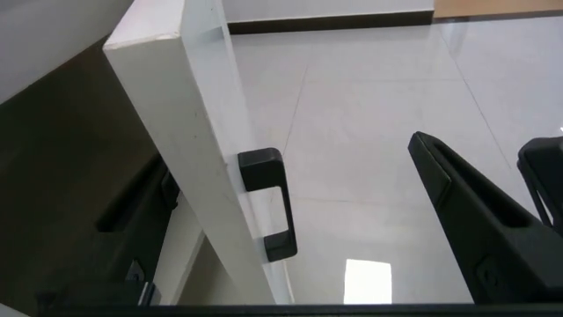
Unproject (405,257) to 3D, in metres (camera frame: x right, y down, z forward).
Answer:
(0.277, 0.211, 0.633)

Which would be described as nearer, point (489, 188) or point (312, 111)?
point (489, 188)

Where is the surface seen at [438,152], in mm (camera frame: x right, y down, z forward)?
(59, -4, 108)

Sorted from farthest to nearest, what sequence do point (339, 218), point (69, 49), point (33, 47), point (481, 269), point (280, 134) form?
point (280, 134)
point (339, 218)
point (69, 49)
point (33, 47)
point (481, 269)

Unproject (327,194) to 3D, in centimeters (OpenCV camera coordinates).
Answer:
(12.0, 8.2, 73.8)

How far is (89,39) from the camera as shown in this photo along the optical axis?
256mm

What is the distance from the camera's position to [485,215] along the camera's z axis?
80mm

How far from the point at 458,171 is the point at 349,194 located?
2.087 feet

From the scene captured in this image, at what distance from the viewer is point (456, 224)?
9.5 cm

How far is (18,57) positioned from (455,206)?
0.272 metres

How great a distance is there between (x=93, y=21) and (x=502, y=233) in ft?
1.069

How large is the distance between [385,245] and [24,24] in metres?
0.674

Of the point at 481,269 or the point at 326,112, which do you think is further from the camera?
the point at 326,112

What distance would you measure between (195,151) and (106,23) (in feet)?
0.865

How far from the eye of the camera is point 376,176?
2.463ft

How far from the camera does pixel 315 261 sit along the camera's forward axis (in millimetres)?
635

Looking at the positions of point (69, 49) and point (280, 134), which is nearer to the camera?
point (69, 49)

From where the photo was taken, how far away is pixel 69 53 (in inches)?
9.29

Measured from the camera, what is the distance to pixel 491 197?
0.286 ft

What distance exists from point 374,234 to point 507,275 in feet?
2.048

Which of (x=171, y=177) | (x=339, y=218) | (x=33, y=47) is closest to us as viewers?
(x=171, y=177)

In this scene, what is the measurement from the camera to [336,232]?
675 mm

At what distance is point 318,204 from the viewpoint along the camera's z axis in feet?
2.390
